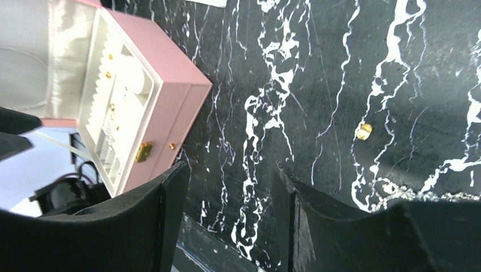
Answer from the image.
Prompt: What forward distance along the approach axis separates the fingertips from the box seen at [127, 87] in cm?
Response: ~16.5 cm.

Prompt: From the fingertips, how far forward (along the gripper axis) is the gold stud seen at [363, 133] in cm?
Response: ~5.8 cm.

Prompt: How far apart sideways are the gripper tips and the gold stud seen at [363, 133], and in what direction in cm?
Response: Right: 11.7 cm.

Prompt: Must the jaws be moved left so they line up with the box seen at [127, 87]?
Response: Yes.

